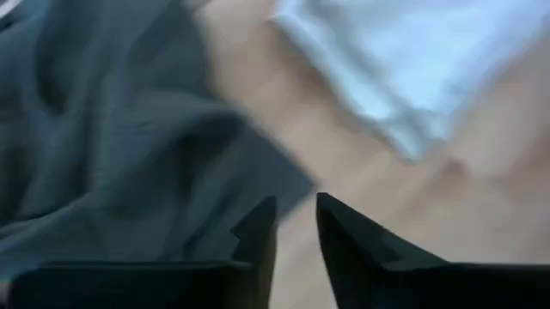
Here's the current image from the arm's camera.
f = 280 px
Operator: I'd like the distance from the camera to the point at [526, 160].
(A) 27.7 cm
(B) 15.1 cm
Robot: (A)
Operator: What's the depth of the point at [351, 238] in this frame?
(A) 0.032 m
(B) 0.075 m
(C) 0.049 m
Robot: (B)
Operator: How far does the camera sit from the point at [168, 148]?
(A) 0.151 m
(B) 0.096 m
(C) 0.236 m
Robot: (C)
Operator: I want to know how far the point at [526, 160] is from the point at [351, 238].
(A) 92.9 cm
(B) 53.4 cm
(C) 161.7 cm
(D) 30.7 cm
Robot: (D)
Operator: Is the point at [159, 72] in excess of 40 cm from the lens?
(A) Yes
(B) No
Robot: (B)
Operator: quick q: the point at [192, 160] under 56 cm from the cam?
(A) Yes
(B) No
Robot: (A)
